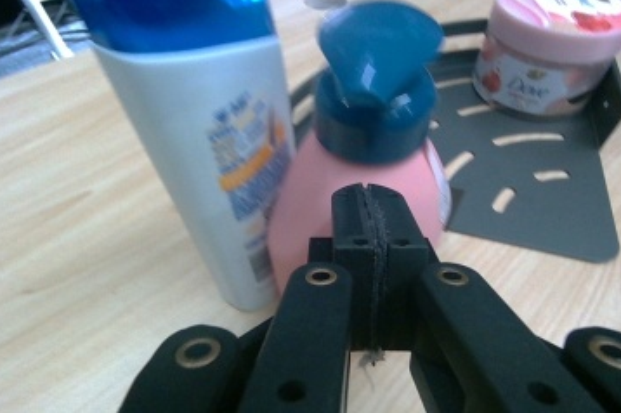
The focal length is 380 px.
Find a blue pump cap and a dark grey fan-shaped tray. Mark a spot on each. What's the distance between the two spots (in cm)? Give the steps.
Blue pump cap: at (136, 25), depth ≈ 9.2 cm
Dark grey fan-shaped tray: at (522, 163), depth ≈ 26.9 cm
Difference across the image ≈ 18.7 cm
Depth difference = 26.9 − 9.2 = 17.7 cm
Straight-line distance = √(difference across the image² + depth difference²) = √(18.7² + 17.7²) = 25.7 cm
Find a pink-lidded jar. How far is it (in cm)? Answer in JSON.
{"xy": [555, 35], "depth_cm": 24.7}
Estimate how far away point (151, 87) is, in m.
0.100
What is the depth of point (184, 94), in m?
0.104
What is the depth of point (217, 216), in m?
0.142
